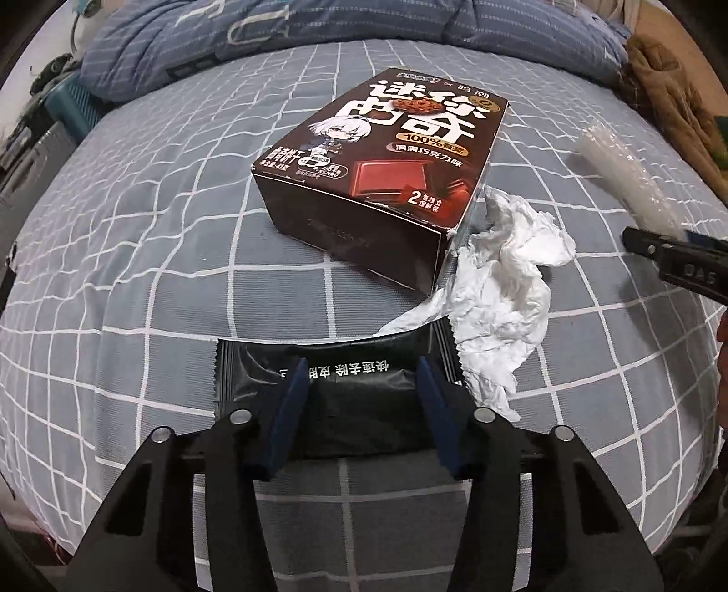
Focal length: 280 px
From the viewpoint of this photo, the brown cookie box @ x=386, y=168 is 9.7 centimetres away.
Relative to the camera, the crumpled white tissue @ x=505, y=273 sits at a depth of 11.4 centimetres.
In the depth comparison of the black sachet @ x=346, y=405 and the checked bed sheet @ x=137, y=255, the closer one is the black sachet.
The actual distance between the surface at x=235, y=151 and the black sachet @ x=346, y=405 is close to 20.3 centimetres.
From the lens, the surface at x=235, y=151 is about 18.6 centimetres away.
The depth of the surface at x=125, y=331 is 11.3 centimetres.
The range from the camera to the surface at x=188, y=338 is 11.4 centimetres.
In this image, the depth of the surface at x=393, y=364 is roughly 10.7 centimetres.
